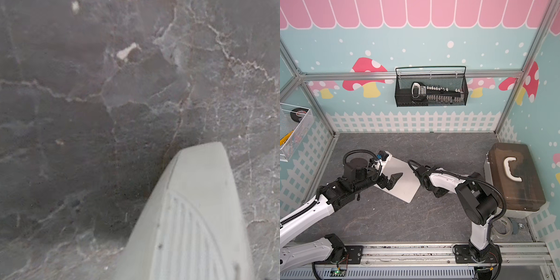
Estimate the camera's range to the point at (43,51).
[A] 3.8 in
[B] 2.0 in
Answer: A
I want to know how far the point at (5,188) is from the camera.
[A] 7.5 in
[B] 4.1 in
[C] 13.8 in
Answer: B
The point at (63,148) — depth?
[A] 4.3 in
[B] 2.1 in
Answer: A
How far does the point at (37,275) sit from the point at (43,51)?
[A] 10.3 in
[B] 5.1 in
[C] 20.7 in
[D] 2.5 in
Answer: D
